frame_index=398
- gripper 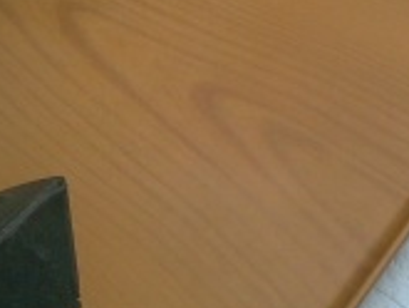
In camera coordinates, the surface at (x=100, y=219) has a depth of 8.7 inches.
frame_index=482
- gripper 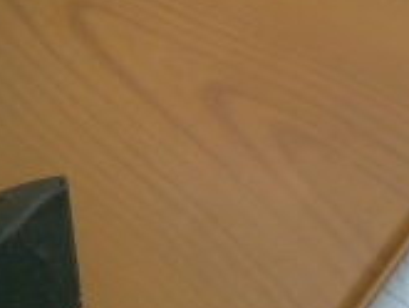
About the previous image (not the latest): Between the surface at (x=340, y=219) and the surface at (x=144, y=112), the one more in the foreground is the surface at (x=340, y=219).
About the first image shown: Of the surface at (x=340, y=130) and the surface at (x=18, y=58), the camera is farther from the surface at (x=18, y=58).
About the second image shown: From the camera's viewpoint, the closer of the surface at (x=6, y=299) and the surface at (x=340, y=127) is the surface at (x=6, y=299).
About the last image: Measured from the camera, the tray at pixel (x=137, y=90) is 9.9 inches away.
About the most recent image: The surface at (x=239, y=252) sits 7.8 inches from the camera.
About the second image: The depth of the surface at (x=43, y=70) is 10.7 inches.
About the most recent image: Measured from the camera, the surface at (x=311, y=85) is 9.2 inches away.
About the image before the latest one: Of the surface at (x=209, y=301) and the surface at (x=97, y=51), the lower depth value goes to the surface at (x=209, y=301).
